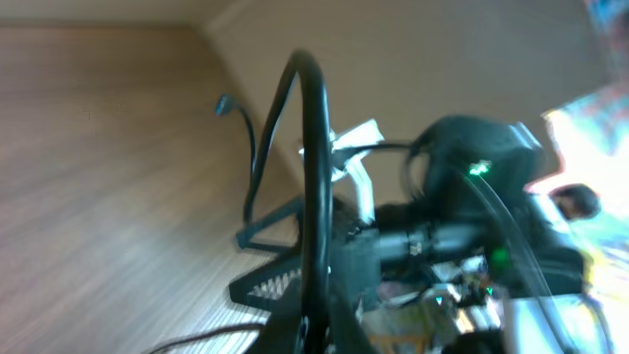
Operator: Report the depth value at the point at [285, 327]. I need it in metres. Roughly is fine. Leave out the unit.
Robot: 0.06
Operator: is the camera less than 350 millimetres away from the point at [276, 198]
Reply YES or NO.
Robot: NO
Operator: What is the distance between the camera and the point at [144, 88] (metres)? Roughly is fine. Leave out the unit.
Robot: 0.64
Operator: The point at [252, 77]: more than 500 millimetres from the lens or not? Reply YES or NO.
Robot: YES
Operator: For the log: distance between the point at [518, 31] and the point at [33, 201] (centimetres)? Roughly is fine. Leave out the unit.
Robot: 91
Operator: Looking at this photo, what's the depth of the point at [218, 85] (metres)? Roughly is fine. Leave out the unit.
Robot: 0.86
